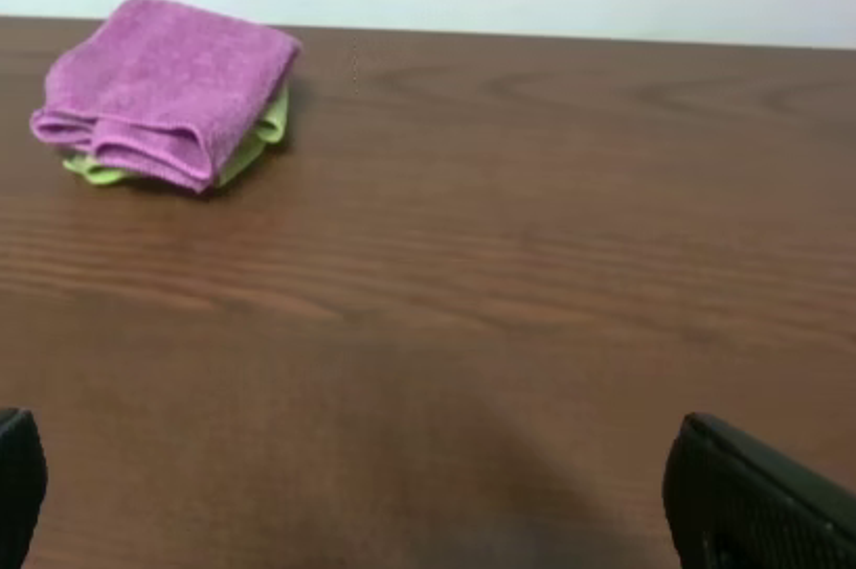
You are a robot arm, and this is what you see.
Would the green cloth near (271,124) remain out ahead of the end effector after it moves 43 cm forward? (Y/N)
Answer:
N
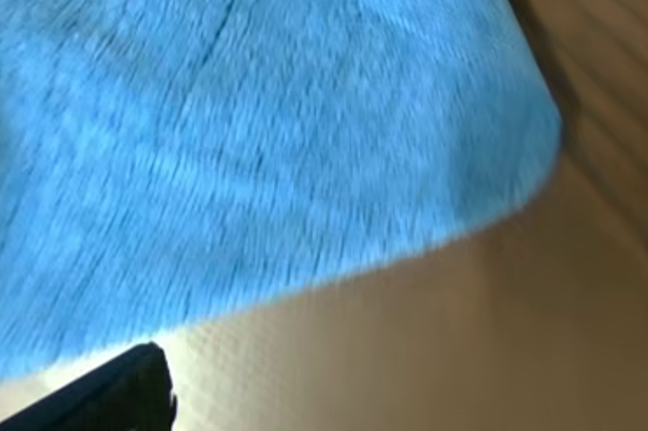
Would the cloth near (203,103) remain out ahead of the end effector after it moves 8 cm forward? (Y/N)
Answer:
Y
